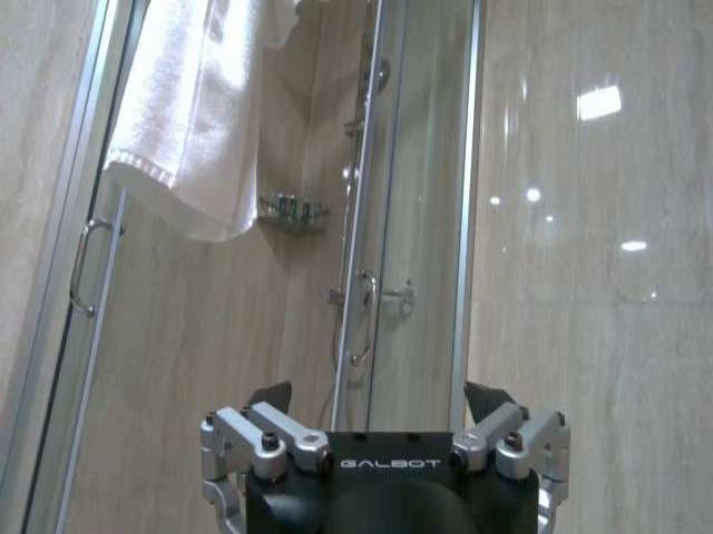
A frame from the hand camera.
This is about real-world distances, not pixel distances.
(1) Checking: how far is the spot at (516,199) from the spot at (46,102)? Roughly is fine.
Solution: 138 cm.
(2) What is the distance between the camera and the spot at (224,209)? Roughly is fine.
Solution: 62 cm.
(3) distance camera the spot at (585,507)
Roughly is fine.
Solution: 80 cm.
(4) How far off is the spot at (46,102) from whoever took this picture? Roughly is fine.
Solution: 105 cm.
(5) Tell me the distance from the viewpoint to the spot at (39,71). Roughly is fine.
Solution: 104 cm.
